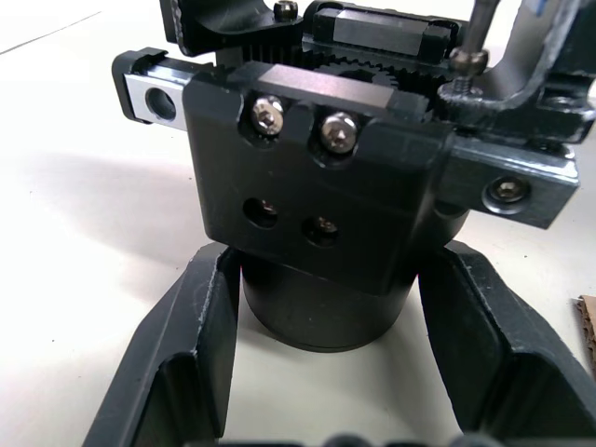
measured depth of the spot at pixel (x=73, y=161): 0.147 metres
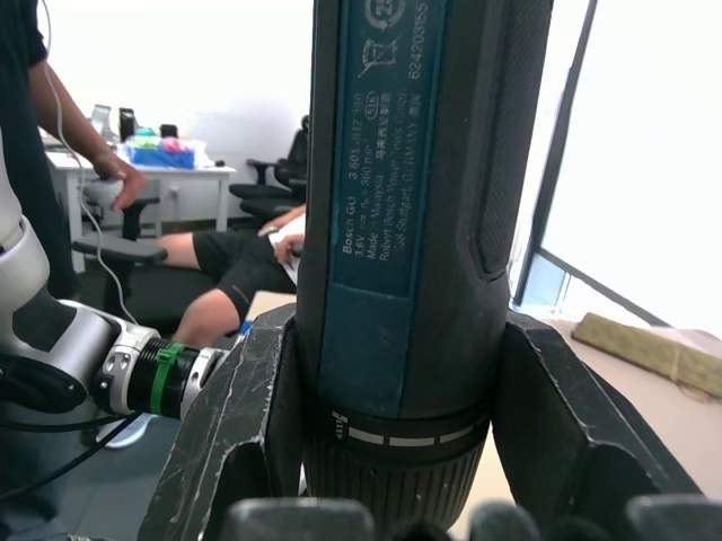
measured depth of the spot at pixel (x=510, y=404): 0.077 metres
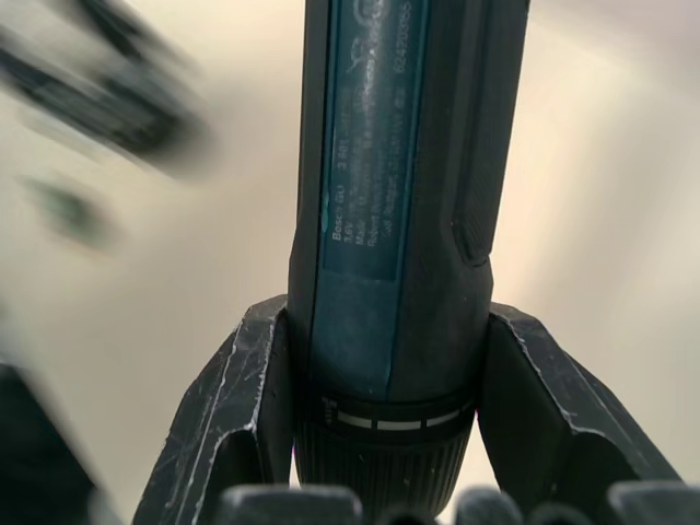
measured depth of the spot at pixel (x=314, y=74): 0.066 metres
